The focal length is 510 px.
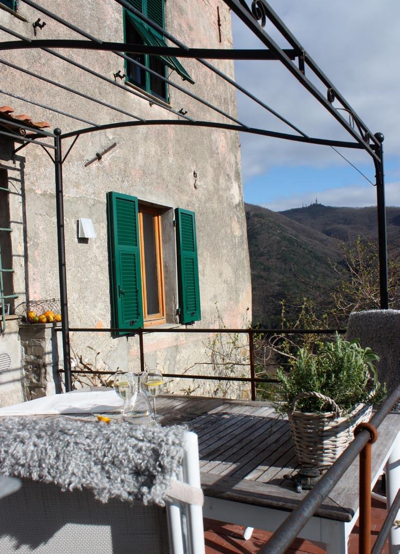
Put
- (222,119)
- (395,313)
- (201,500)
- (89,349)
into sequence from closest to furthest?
(201,500)
(395,313)
(89,349)
(222,119)

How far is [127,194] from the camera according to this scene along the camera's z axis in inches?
242

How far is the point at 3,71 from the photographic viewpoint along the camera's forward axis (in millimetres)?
4656

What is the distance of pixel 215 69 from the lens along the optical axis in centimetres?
315

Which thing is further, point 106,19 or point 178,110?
point 178,110

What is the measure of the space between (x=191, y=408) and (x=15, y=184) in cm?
296

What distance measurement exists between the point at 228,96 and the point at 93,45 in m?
6.81

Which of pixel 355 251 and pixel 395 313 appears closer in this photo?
pixel 395 313

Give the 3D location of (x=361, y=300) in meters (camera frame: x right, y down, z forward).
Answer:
(2.59, 0.38, 8.12)

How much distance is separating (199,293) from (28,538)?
669 cm

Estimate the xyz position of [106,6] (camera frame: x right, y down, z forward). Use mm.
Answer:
(-1108, -3207, 6016)

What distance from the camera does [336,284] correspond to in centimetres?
919

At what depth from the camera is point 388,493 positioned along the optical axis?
2057 millimetres

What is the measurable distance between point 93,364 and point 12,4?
3.63 metres

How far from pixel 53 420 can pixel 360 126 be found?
3.72 meters

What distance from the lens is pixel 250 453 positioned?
2.01 m

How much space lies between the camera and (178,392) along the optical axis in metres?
6.77

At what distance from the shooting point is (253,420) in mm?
2500

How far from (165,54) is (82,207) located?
3.27m

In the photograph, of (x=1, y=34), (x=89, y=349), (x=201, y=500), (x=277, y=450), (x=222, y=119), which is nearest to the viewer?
(x=201, y=500)

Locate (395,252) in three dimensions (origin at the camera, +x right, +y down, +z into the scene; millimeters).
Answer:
(3559, -445, 9242)

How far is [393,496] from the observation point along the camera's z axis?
207 centimetres

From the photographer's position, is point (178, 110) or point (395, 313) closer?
point (395, 313)
